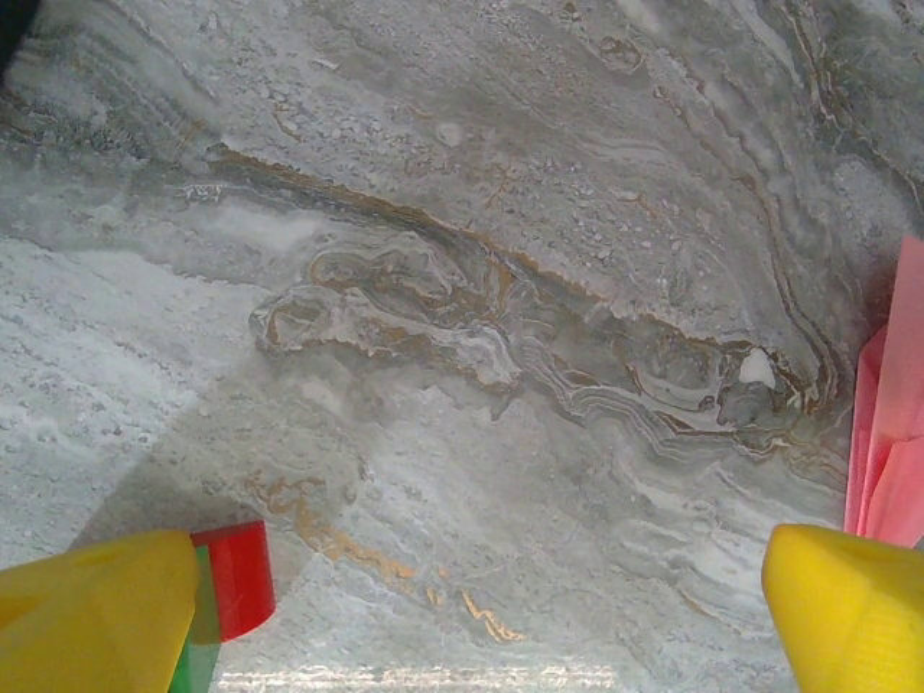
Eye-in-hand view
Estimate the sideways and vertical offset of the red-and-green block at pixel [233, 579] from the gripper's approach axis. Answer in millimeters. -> Left 78 mm / down 74 mm
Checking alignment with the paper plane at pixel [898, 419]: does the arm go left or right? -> Right
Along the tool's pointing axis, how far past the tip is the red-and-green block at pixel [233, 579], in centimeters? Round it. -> 6 cm
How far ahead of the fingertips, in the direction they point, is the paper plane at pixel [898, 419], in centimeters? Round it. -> 18 cm
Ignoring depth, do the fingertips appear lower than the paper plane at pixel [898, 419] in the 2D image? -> Yes
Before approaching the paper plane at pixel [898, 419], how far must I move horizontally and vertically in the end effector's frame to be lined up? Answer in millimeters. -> Right 219 mm / down 87 mm
